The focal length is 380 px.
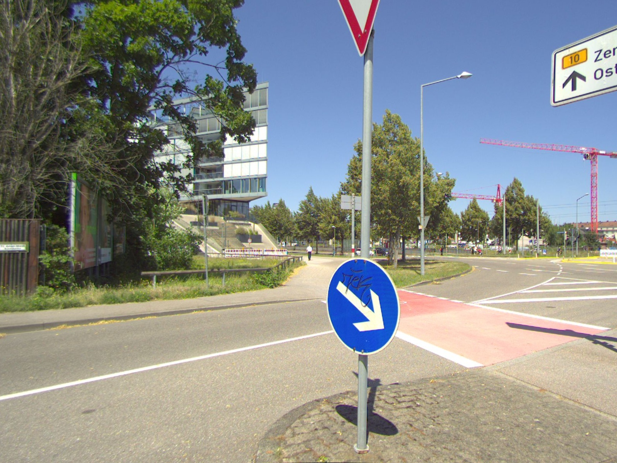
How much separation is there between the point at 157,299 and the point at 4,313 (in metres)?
3.08

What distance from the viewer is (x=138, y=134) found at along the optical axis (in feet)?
54.3

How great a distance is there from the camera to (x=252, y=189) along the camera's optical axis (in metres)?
67.6

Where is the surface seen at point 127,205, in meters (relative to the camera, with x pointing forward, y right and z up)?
(14.04, -6.46, 0.89)

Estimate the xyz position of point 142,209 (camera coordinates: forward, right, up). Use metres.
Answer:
(17.40, -7.35, 0.95)

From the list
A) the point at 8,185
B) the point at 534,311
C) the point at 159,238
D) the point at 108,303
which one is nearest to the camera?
the point at 534,311

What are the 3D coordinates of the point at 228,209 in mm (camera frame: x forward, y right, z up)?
(66818, -13702, 3647)

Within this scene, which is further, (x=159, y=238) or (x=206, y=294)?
(x=159, y=238)

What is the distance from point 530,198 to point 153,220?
71.8 metres

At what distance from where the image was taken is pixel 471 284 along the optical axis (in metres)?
14.5

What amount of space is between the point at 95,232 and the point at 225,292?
633cm

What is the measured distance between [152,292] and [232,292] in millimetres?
2255

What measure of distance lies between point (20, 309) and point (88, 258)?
4.74 metres

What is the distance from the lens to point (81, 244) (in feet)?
40.9

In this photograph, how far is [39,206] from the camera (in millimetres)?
12386

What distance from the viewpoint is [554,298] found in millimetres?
10036

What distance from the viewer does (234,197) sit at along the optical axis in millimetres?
74368

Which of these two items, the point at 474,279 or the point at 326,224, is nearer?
the point at 474,279

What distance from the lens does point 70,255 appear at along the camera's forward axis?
10967 mm

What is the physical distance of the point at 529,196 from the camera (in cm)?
7382

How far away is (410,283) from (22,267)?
12571 mm

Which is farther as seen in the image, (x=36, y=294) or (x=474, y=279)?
(x=474, y=279)

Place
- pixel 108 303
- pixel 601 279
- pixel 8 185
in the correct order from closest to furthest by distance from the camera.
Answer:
pixel 108 303
pixel 8 185
pixel 601 279
